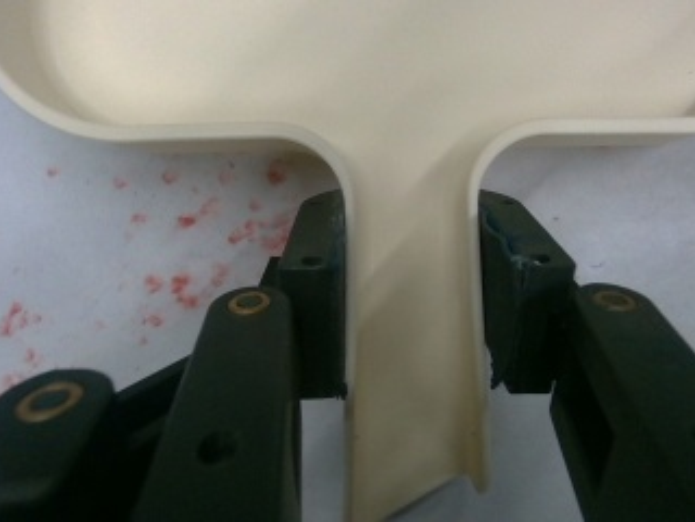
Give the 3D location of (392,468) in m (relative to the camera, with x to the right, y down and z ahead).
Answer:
(0.010, 0.043, 0.098)

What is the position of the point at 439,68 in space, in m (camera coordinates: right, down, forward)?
(0.020, -0.042, 0.101)

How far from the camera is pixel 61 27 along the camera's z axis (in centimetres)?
10.8

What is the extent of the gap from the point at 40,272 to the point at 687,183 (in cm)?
15.8

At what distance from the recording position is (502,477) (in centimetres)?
10.9

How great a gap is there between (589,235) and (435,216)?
1.55 inches

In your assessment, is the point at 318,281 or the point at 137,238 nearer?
the point at 318,281

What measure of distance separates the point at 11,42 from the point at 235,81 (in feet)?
0.14

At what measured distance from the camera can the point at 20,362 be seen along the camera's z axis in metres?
0.12

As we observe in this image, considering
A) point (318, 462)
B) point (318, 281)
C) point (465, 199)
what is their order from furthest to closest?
point (318, 462) → point (465, 199) → point (318, 281)

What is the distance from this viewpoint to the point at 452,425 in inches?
3.83

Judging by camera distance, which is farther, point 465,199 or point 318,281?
point 465,199

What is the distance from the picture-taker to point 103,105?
0.350 feet

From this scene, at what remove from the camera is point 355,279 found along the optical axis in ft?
0.32

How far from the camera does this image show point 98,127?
8.8 centimetres

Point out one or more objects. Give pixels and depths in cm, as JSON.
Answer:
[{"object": "pan", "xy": [411, 66], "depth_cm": 10.2}]

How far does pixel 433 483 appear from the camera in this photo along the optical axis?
0.10 m

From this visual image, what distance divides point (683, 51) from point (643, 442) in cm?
9.1
